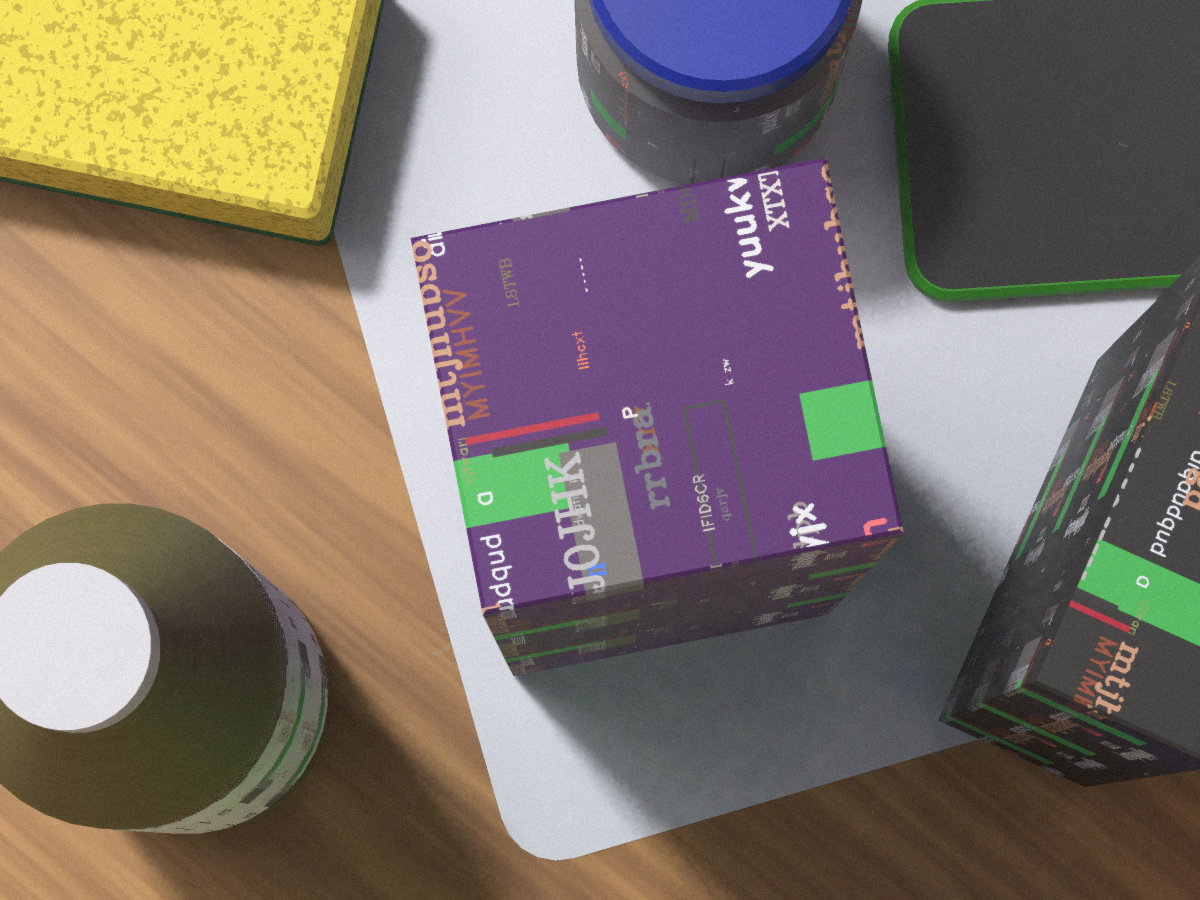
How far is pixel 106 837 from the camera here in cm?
78.4

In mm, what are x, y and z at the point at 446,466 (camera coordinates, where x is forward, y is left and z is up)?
(794, 37, -4)

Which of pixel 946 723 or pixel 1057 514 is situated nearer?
pixel 1057 514

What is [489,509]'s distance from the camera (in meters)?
0.59

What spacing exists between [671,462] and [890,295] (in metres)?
0.22

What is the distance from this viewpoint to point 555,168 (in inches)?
31.60

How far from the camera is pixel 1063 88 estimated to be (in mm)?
797

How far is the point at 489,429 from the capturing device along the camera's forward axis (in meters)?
0.59

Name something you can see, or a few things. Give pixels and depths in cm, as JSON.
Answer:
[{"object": "box", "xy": [659, 415], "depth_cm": 59.3}]

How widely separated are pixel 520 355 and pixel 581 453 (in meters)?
0.02

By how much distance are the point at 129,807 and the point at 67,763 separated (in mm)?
20

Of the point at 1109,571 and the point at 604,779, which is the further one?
the point at 604,779

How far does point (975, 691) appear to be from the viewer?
2.366ft

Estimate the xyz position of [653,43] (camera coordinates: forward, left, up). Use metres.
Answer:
(0.708, -0.011, 0.086)

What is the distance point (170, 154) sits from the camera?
0.77 metres

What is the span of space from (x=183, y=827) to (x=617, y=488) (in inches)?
6.43

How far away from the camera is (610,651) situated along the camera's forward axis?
0.77 metres
